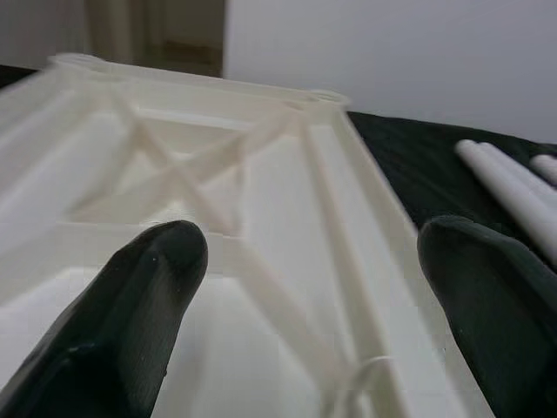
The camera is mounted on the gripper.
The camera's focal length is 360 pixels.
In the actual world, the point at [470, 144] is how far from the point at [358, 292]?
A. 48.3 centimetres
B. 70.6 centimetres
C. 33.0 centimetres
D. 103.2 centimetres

C. 33.0 centimetres

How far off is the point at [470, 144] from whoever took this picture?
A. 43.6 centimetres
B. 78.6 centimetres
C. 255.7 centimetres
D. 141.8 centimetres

A. 43.6 centimetres

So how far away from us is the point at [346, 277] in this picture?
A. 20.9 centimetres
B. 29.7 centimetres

A. 20.9 centimetres

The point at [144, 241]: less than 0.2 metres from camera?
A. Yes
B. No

A. Yes

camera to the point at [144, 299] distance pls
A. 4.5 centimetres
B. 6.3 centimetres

B. 6.3 centimetres

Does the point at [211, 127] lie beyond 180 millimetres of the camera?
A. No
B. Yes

B. Yes

